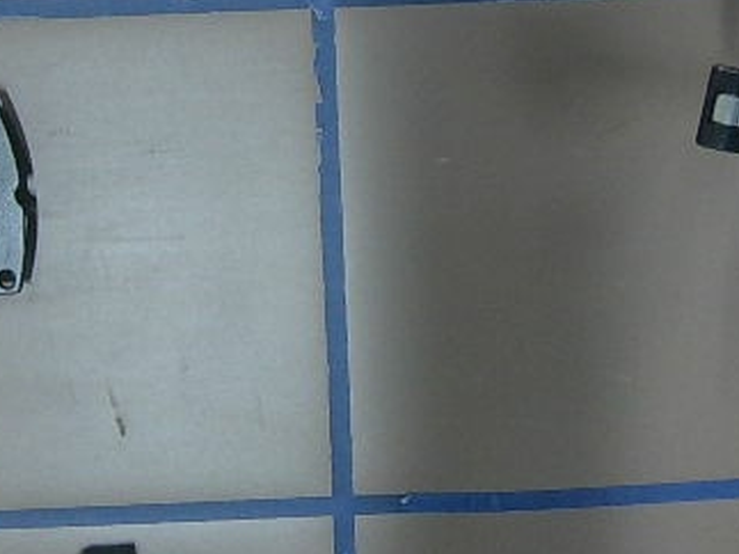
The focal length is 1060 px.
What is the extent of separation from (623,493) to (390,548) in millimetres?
115

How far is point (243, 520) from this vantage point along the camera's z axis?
52.1 cm

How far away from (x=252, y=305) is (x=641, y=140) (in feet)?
0.630

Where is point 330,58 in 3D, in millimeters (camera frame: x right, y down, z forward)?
(-17, -96, 462)

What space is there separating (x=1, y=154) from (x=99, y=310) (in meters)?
0.083

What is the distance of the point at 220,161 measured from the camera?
47.4cm

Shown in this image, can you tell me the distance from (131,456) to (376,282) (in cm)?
14.3

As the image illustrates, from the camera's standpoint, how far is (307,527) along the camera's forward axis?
52.2 centimetres

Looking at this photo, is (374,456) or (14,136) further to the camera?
(374,456)

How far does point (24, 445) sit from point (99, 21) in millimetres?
202

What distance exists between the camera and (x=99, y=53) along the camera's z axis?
18.13 inches

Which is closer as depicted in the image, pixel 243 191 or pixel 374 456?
pixel 243 191

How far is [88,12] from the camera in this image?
0.456 m

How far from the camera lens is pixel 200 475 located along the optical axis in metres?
0.515

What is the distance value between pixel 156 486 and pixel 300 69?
21.0cm

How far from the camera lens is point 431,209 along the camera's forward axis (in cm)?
48.0

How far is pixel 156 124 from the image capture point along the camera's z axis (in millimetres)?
469

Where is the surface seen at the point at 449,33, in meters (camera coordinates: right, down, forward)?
(0.035, -0.107, 0.459)

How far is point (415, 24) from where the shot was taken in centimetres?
45.8

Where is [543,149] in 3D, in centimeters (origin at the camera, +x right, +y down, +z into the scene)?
(7.8, -5.7, 47.3)
